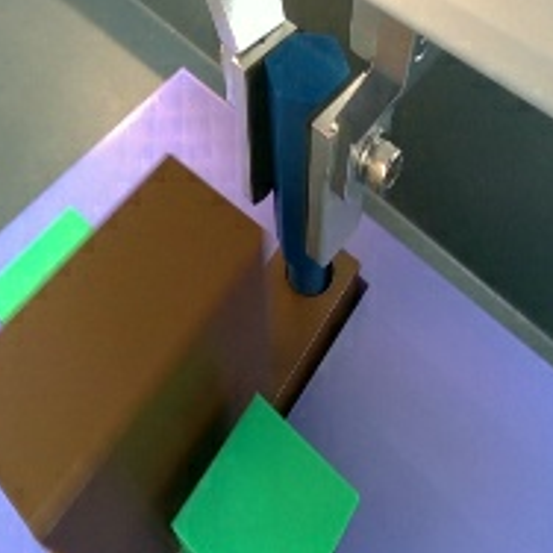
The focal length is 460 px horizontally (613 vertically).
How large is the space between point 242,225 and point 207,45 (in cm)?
26.4

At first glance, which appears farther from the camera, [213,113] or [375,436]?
[213,113]

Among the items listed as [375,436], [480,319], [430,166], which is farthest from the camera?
[430,166]

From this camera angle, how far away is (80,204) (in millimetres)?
201

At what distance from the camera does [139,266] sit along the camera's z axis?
88 mm

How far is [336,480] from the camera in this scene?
0.328 ft

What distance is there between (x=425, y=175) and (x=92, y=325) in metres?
0.22

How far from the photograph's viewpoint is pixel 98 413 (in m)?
0.07

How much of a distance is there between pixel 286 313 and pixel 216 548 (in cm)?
8.6

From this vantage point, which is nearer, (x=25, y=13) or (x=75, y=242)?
(x=75, y=242)

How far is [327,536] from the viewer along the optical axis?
0.312ft

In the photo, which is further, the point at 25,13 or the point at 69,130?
the point at 25,13

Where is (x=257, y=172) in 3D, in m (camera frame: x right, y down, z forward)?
(-0.006, -0.025, 0.147)

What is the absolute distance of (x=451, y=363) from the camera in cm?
17.8

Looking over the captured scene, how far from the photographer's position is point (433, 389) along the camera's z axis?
0.567 ft

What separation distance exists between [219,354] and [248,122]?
6.2 centimetres

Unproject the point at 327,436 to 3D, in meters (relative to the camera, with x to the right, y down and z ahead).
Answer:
(0.018, 0.043, 0.163)

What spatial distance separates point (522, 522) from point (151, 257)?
142mm

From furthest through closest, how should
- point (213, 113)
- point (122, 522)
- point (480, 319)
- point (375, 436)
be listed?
point (213, 113) > point (480, 319) > point (375, 436) > point (122, 522)

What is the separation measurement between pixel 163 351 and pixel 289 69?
0.07 m

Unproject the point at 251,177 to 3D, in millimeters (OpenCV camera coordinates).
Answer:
(-8, -24, 148)

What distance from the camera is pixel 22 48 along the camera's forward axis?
32.4 cm

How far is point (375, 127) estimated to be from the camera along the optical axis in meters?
0.11
